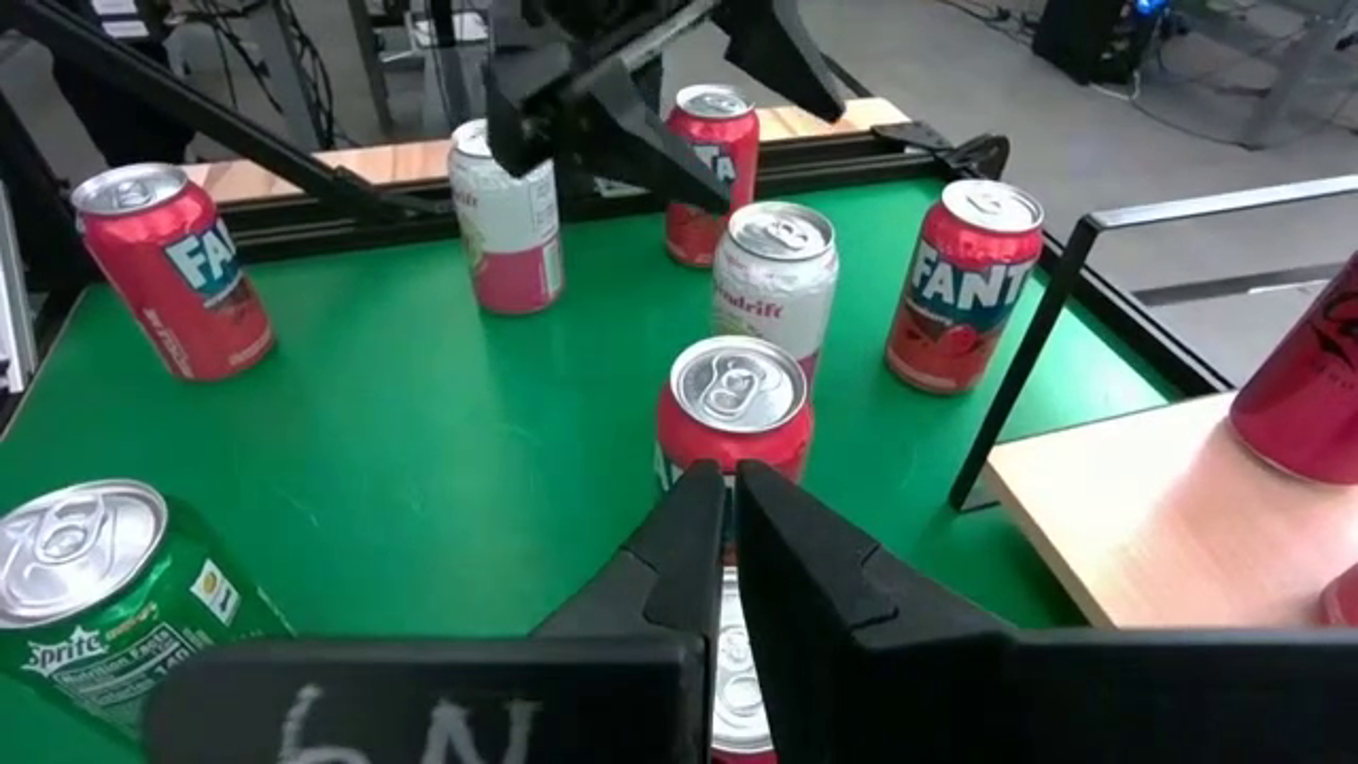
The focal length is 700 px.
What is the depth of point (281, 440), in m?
0.402
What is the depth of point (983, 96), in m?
2.813
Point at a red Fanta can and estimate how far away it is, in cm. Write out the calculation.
Position in the image: (960, 285)
Endpoints: (918, 388), (1003, 184)
Size in the image = sqrt((1003 - 918)^2 + (388 - 184)^2) = 221 px
Actual size: about 12.9 cm
Depth = focal length * actual size / size in the image = 700 * 12.9 / 221 = 40.9 cm
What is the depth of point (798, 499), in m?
0.088
